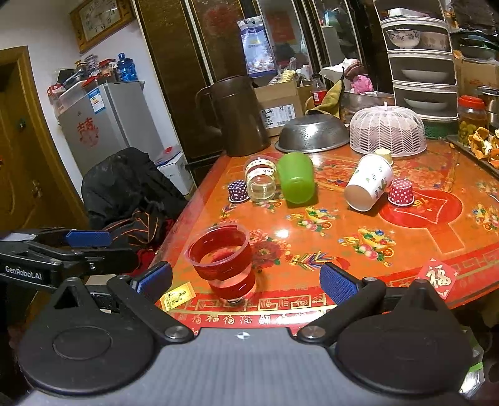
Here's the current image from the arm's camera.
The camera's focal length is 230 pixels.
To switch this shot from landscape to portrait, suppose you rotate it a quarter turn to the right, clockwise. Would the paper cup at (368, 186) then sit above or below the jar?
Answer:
below
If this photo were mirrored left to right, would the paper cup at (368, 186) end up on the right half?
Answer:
no
